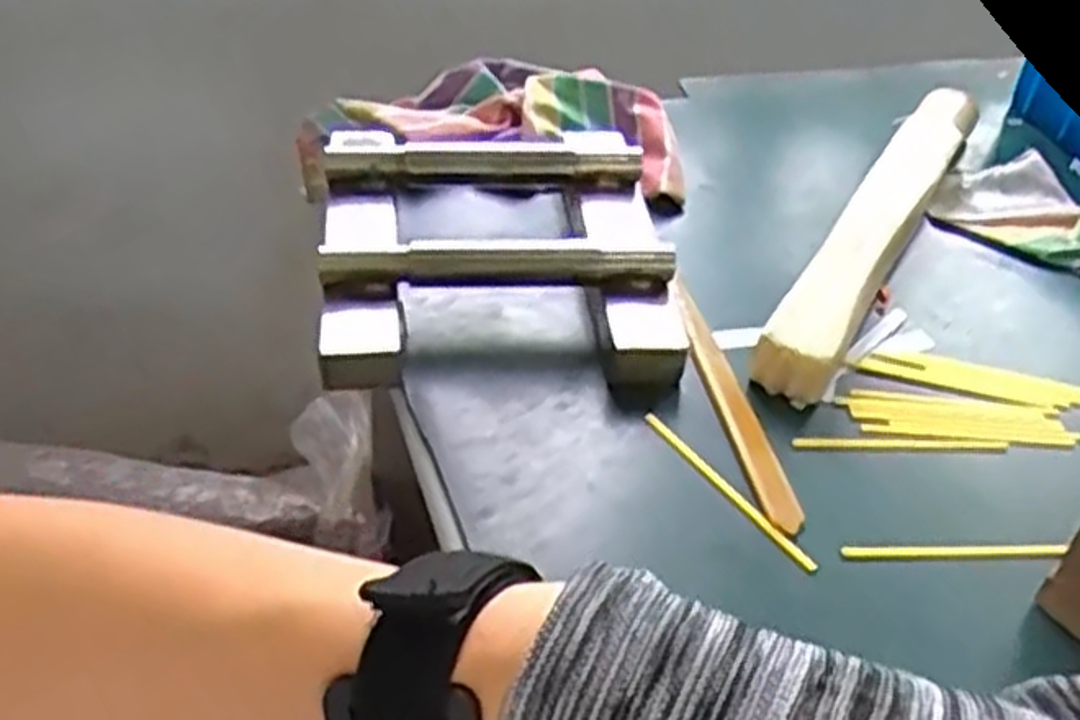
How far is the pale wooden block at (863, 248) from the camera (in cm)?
65.6
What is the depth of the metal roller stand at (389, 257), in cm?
59.4
